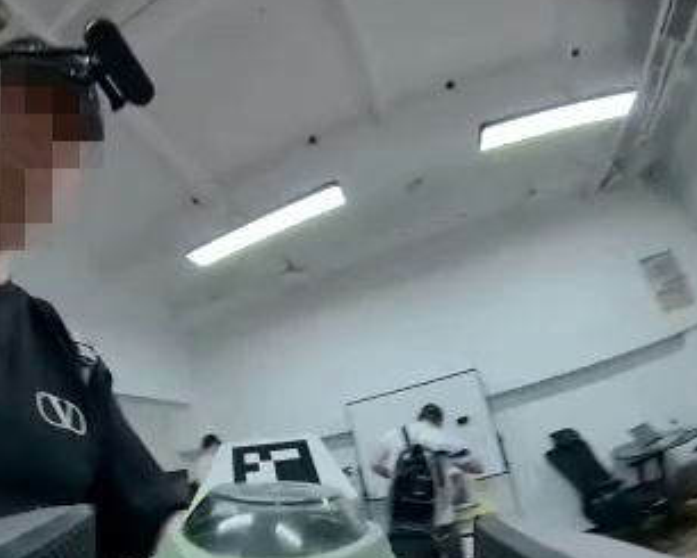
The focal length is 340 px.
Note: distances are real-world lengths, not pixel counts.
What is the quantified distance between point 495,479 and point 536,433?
556 millimetres

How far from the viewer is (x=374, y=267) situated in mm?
3726

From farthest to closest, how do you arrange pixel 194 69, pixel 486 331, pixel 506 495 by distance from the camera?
pixel 486 331 > pixel 506 495 > pixel 194 69

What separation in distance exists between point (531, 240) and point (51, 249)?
181.50 inches

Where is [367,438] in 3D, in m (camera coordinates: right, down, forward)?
(0.213, 1.433, 2.923)

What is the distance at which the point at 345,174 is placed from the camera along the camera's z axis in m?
3.010

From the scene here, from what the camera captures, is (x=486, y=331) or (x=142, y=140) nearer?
(x=142, y=140)

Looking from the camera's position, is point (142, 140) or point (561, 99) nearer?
point (142, 140)

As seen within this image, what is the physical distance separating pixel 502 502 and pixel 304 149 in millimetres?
3311

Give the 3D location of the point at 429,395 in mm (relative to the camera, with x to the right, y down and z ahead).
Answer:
(747, 1008, 2964)

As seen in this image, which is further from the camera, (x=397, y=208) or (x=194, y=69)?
(x=397, y=208)

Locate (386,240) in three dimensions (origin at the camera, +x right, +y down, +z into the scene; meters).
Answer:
(0.386, -0.400, 3.626)

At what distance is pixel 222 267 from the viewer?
3.573 metres

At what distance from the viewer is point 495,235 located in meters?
3.540

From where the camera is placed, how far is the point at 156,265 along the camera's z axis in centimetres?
324.1

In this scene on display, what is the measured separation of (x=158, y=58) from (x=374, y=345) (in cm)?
292.7

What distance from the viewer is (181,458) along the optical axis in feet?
10.891

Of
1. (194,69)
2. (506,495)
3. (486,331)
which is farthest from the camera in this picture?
(486,331)

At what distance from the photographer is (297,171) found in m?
2.860

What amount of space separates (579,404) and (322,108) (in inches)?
126.23

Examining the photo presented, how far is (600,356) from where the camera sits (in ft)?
9.308

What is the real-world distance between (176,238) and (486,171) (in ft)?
9.924

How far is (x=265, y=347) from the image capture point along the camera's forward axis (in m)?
3.669
